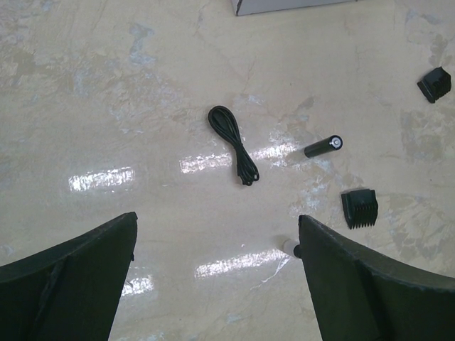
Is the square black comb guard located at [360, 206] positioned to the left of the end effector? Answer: no
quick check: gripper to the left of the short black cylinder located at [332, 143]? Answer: yes
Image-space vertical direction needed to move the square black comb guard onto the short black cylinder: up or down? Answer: up
